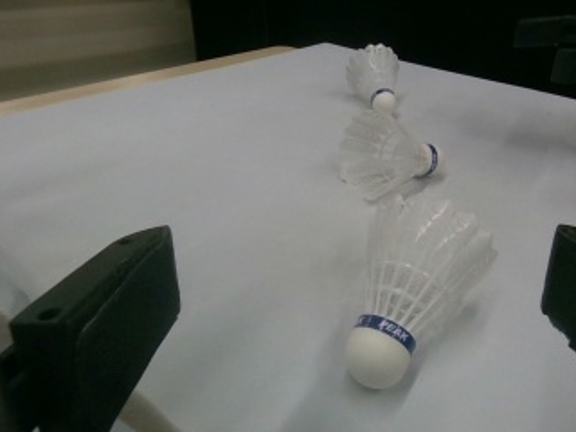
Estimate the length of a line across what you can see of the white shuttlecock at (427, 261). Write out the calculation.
True span ≈ 7.3 cm
Edges: (405, 369), (440, 202)
Apparent span = √((440 - 405)² + (369 - 202)²) = 171 px
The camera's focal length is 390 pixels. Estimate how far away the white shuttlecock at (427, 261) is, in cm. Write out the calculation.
Distance = focal length · true span / apparent span = 390 · 7.3 / 171 = 16.6 cm
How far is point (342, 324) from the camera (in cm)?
19.2
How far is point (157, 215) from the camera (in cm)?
25.3
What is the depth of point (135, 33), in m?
1.398
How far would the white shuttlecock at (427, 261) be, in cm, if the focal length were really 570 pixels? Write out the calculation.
Distance = focal length · true span / apparent span = 570 · 7.3 / 171 = 24.3 cm
